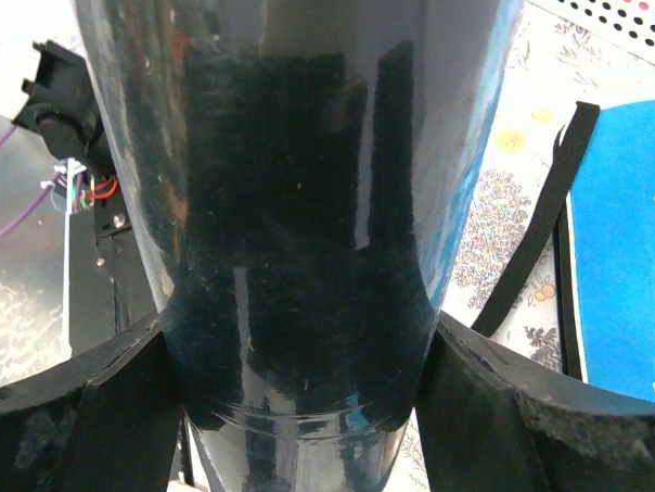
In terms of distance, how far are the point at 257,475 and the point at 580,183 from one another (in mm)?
356

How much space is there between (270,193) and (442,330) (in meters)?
0.067

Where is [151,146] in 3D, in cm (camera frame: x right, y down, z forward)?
(-2.4, -1.3, 6.1)

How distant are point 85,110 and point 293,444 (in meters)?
0.440

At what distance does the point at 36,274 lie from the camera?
527mm

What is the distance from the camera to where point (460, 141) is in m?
0.065

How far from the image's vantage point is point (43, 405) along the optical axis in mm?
62

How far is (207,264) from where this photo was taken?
0.071m

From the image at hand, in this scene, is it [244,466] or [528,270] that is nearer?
[244,466]

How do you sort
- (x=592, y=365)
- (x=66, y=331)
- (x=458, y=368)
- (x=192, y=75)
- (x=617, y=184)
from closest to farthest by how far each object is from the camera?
(x=192, y=75) < (x=458, y=368) < (x=592, y=365) < (x=617, y=184) < (x=66, y=331)

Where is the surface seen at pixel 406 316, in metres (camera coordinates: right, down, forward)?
(0.014, 0.013, 0.084)

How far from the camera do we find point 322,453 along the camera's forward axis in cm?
10.3

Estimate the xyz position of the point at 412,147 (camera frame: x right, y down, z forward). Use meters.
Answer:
(0.011, -0.013, 0.061)

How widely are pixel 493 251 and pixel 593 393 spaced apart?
336mm

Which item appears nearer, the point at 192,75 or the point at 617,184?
the point at 192,75

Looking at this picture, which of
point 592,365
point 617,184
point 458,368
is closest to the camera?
point 458,368

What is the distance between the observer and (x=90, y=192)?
1.799 ft

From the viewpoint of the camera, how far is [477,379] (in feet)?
0.280

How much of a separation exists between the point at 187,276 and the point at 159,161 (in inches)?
0.82

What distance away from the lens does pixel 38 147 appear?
614mm

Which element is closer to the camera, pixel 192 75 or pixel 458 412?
pixel 192 75

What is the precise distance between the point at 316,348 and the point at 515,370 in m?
0.038

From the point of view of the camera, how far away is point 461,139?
6.5cm
